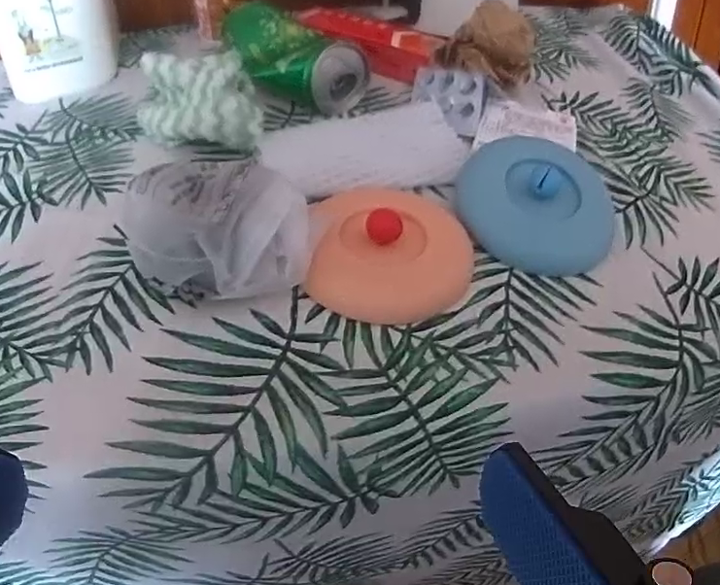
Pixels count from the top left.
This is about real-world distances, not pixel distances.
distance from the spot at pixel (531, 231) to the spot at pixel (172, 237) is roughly 18.5 cm
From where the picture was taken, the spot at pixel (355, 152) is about 35.5 cm away.
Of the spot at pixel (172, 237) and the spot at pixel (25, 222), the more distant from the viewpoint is the spot at pixel (25, 222).
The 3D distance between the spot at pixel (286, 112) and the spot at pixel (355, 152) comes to 9.8 cm.
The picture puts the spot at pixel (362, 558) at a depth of 34.6 cm.
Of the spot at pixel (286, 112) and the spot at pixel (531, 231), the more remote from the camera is the spot at pixel (286, 112).
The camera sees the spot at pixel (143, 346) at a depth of 26.4 cm.
